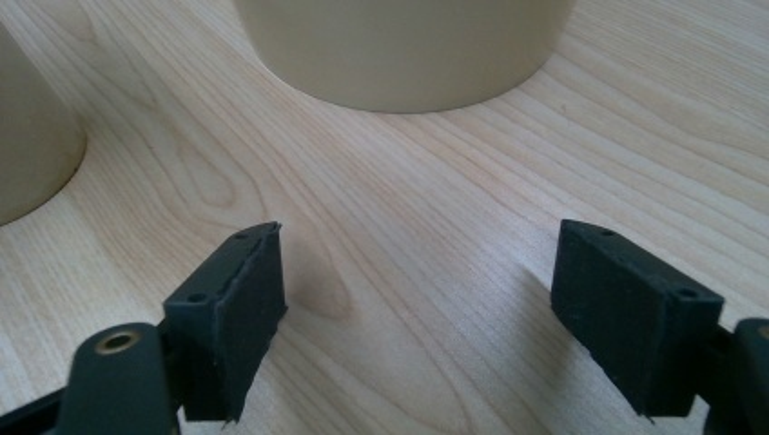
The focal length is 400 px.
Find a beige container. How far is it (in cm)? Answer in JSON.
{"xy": [378, 55], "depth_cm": 11.8}
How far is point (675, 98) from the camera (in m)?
0.14
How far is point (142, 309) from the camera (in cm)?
10.3
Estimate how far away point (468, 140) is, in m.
0.13
